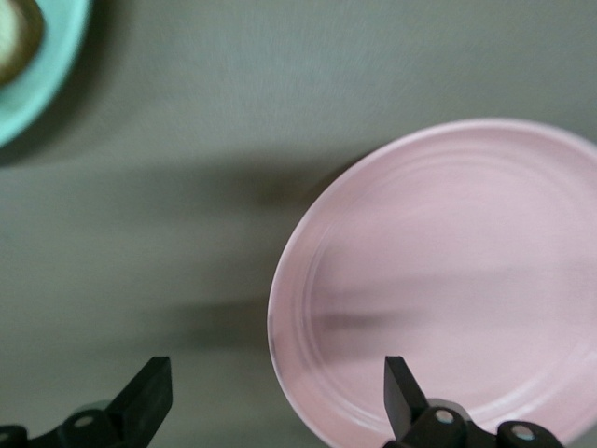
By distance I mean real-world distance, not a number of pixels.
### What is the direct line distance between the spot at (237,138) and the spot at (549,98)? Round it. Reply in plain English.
The vector from the spot at (237,138) to the spot at (549,98) has a length of 0.16 meters.

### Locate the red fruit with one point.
I don't see a red fruit.

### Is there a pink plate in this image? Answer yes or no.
Yes

